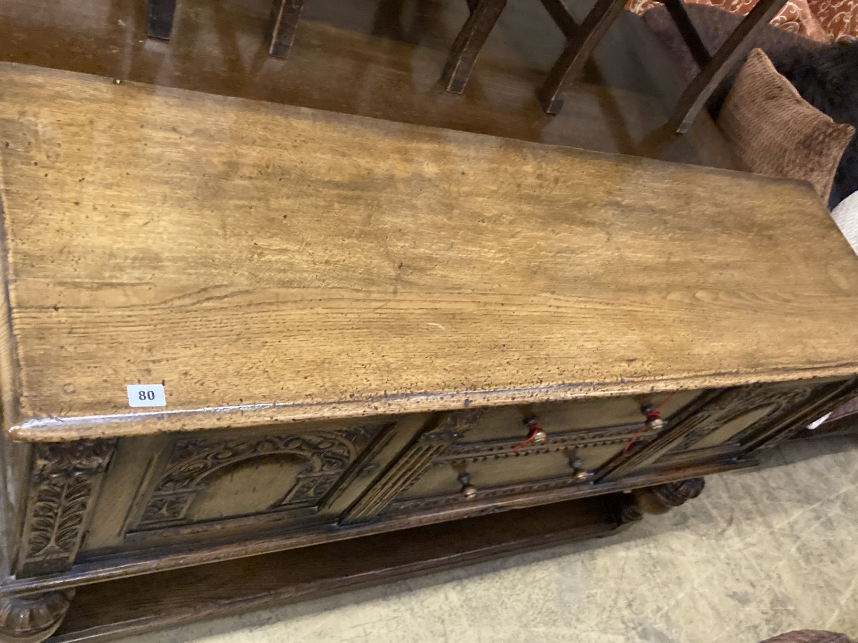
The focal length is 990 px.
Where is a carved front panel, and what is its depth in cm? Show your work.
Position in the image: (255, 476)
Endpoints: (140, 501), (388, 436)
Apparent size = √((388 - 140)² + (501 - 436)²) = 256 px
Real size ≈ 37.9 cm
Distance = focal length × real size / apparent size = 990 × 37.9 / 256 = 146.6 cm
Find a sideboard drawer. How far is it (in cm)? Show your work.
Position in the image: (572, 415)
Endpoints: (471, 428), (700, 392)
Apparent size = √((700 - 471)² + (428 - 392)²) = 232 px
Real size ≈ 37.6 cm
Distance = focal length × real size / apparent size = 990 × 37.6 / 232 = 160.4 cm
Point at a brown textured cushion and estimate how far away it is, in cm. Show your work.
Position in the image: (780, 128)
Endpoints: (734, 82), (833, 177)
Apparent size = √((833 - 734)² + (177 - 82)²) = 137 px
Real size ≈ 33.9 cm
Distance = focal length × real size / apparent size = 990 × 33.9 / 137 = 245.0 cm
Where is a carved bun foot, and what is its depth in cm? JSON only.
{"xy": [23, 616], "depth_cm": 150.4}
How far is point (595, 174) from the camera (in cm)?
173.4
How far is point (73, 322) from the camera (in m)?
1.21
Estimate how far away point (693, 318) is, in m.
1.63
